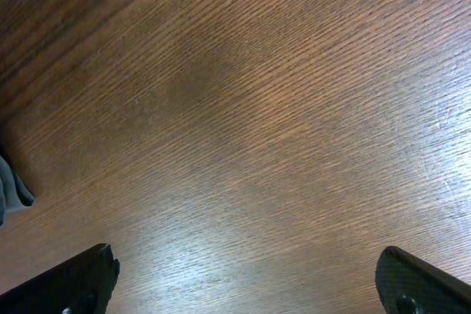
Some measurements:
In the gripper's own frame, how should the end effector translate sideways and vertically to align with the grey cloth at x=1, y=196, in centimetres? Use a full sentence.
The sideways and vertical offset from the gripper's axis to the grey cloth at x=1, y=196 is 19.8 cm left and 5.3 cm down.
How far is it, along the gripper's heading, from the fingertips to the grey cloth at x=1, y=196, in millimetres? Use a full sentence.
The remaining forward travel before the fingers are even with the grey cloth at x=1, y=196 is 119 mm.
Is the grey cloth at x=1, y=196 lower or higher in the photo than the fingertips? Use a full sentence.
In the photo, the grey cloth at x=1, y=196 appears higher than the fingertips.
